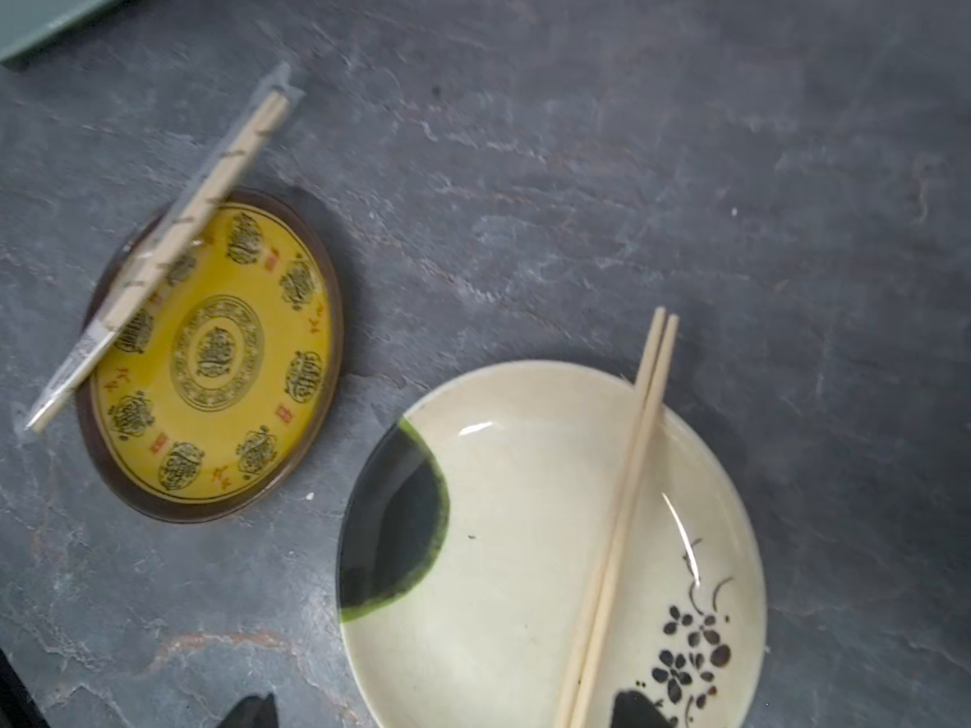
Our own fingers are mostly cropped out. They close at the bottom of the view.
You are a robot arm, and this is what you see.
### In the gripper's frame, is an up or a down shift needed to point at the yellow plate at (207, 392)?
down

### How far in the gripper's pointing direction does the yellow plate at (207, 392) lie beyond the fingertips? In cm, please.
18.1 centimeters

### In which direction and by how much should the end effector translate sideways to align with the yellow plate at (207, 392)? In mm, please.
117 millimeters to the left

